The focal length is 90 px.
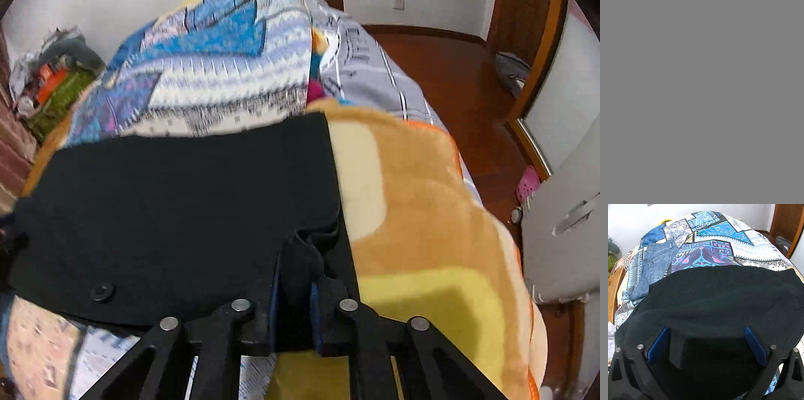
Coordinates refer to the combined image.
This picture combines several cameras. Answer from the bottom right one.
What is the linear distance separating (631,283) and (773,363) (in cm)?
50.3

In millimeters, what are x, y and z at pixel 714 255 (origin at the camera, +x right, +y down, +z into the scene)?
(23, -134, 245)

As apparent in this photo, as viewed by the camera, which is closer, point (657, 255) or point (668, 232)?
point (657, 255)

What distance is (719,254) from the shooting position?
9.82 inches

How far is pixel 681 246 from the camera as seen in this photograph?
0.826 feet

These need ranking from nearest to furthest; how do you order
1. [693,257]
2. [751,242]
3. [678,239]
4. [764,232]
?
1. [693,257]
2. [751,242]
3. [678,239]
4. [764,232]

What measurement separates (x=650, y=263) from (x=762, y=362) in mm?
479

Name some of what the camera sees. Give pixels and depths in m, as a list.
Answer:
- patterned bedspread [714, 249]: 0.251 m

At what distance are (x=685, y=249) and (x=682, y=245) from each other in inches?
0.93

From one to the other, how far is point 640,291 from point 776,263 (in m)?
0.528

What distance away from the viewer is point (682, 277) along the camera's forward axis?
16.8 cm

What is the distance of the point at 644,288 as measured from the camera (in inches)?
11.45

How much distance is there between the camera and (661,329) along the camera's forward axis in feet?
0.316

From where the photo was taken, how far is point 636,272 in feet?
1.161

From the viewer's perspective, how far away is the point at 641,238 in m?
0.473

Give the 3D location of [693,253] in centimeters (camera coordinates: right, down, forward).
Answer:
(-3.5, -13.8, 23.5)

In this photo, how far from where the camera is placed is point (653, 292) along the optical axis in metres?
0.181

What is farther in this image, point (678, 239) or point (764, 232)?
point (764, 232)
